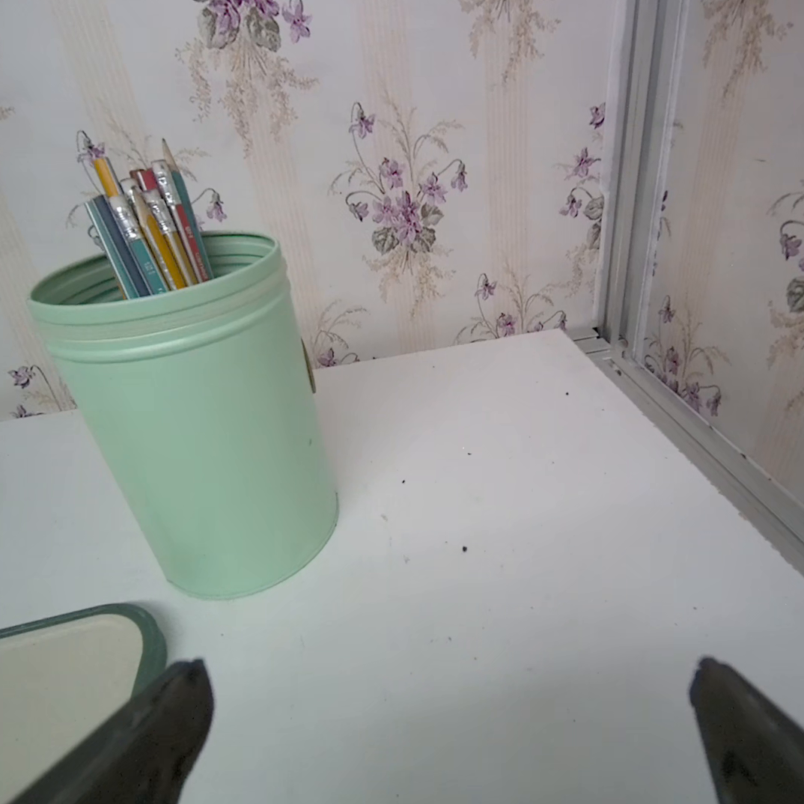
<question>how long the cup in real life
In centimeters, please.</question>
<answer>15.3 cm</answer>
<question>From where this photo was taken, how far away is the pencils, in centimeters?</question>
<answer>23.2 cm</answer>
